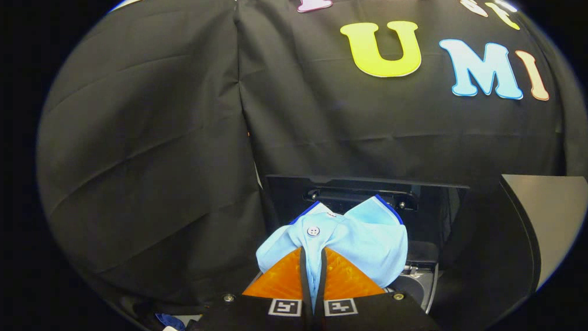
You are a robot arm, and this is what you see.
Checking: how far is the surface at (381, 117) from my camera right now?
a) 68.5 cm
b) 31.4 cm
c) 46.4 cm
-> a)
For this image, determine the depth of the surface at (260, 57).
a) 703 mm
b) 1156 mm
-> a)
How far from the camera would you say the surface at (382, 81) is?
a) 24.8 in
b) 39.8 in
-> a)
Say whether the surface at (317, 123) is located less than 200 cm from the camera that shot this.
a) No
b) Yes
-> b)
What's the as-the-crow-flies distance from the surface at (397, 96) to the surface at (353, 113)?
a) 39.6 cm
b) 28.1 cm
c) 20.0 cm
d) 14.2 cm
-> c)
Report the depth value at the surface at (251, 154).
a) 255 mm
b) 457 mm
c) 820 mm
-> c)
